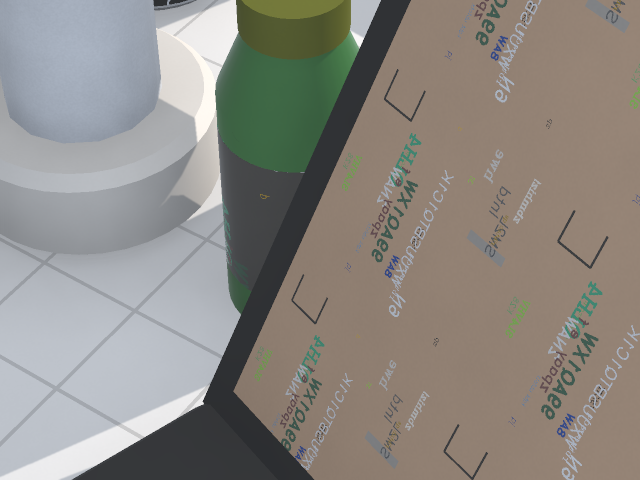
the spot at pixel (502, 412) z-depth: 14 inches
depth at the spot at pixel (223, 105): 16 inches
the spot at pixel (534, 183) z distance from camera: 13 inches
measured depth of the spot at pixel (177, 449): 16 inches
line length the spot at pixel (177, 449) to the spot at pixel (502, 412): 4 inches
